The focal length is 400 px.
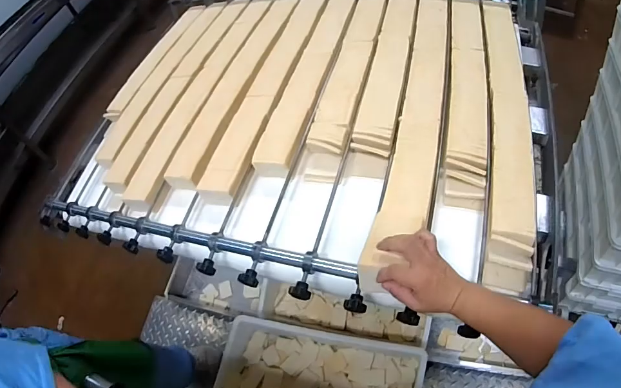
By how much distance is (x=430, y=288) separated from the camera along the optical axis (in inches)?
19.84

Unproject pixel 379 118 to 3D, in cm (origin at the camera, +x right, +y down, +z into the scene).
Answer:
(13.6, -15.1, 76.5)

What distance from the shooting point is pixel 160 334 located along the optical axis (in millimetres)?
1615

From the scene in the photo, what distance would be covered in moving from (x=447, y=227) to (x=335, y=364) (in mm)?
750

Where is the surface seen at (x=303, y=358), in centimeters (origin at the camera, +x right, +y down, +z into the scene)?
(-2.0, 53.8, 121.9)

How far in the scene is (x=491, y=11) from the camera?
89.9 cm

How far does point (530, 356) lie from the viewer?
408mm

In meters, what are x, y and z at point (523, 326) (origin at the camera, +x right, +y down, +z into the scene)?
(0.278, 0.164, 0.437)

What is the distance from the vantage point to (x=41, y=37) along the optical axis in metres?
3.242

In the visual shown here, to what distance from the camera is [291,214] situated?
0.748 metres

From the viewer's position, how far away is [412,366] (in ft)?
3.834

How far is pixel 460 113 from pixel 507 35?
31.6cm

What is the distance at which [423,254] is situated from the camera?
1.686 feet

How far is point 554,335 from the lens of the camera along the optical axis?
415 mm

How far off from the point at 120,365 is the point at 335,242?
61.6cm
